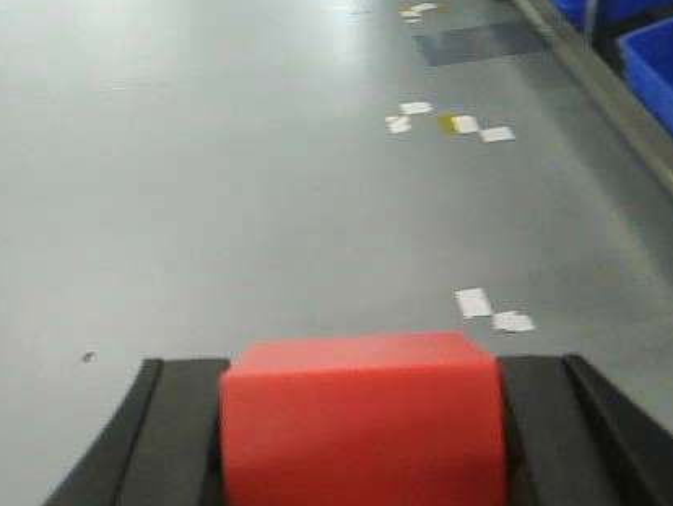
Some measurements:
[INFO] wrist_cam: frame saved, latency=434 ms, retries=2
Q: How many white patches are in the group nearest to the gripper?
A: Two
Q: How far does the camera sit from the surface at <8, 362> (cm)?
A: Approx. 142 cm.
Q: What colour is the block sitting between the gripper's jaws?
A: Red
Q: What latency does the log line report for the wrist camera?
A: The log line reports a latency of 434 ms.
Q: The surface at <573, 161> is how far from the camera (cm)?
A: Approx. 174 cm.
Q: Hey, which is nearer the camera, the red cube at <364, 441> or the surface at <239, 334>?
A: The red cube at <364, 441>.
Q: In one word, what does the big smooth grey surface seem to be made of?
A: Metal
